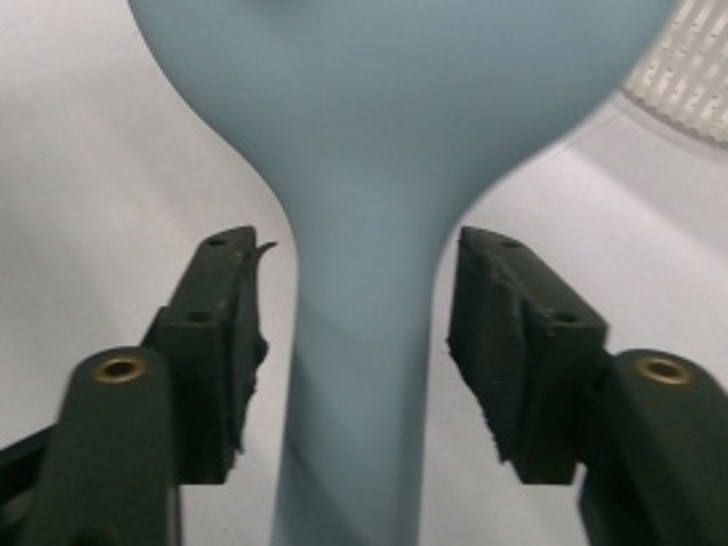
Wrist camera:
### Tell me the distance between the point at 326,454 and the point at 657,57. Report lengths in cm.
Estimated: 22.9 centimeters.

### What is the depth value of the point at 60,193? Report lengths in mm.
It's 215 millimeters away.

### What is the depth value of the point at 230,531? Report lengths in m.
I'd say 0.154 meters.

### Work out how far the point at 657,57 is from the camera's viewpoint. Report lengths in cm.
I'd estimate 24.4 centimeters.

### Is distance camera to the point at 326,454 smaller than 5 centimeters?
No.

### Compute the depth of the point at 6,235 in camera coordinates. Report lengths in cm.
About 20.2 centimeters from the camera.

